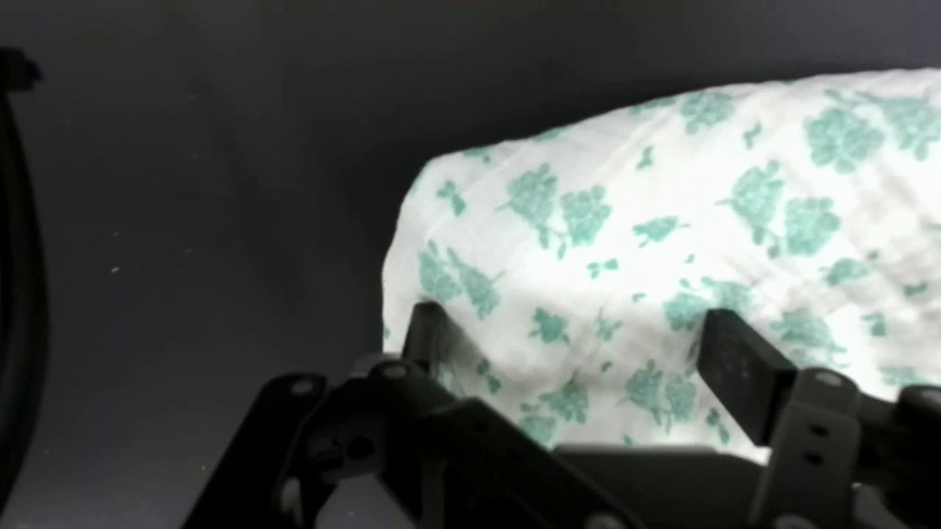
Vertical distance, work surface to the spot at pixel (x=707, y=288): 22 mm
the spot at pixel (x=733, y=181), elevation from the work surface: 19 mm
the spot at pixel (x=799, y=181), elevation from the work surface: 21 mm
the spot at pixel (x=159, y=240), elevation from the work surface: 0 mm
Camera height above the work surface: 159 mm
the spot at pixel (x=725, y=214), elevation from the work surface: 21 mm
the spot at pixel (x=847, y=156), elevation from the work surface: 20 mm
